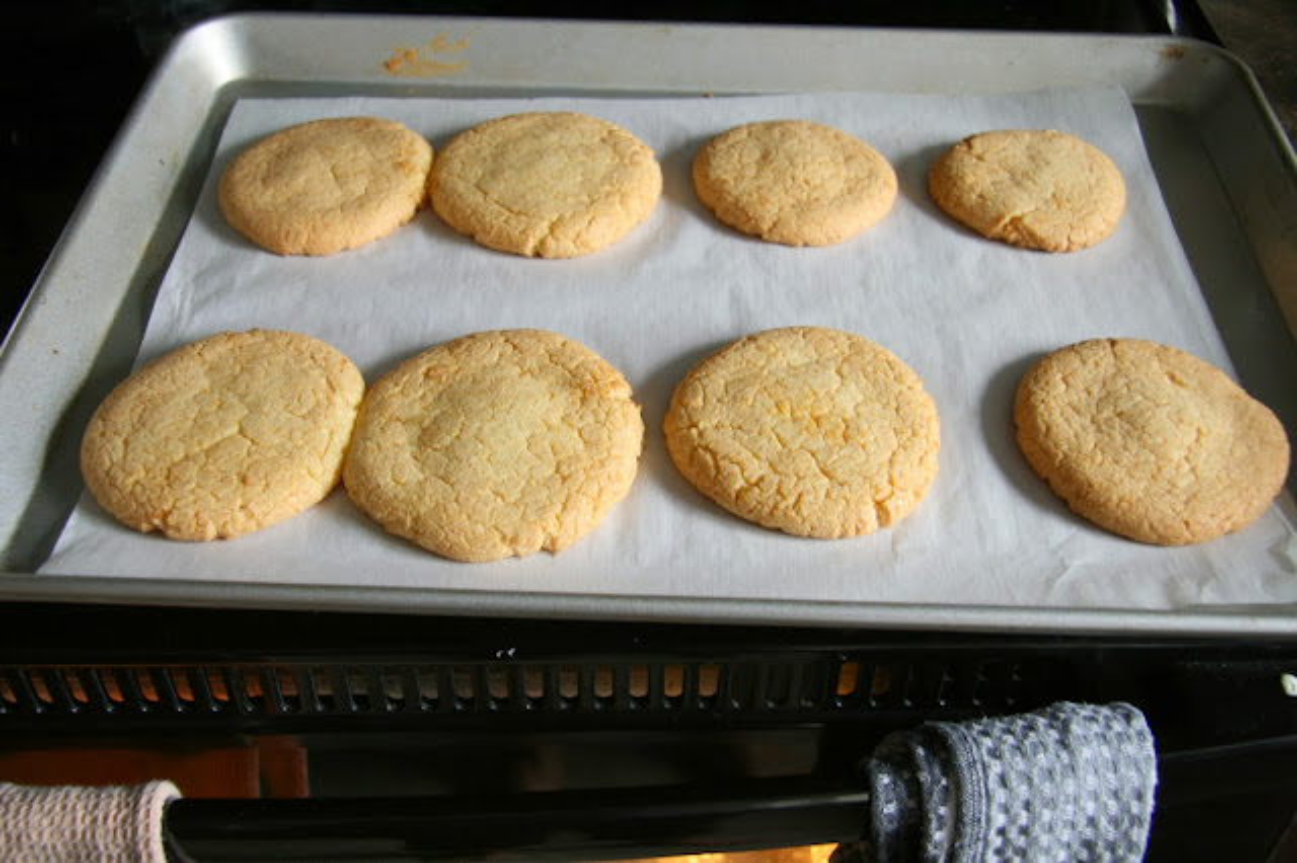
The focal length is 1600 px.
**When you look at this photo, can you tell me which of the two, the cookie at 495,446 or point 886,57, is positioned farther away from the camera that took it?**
Point 886,57

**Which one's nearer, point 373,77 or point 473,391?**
Point 473,391

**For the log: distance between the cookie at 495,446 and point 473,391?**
2.5 cm

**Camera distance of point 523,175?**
60.1 cm

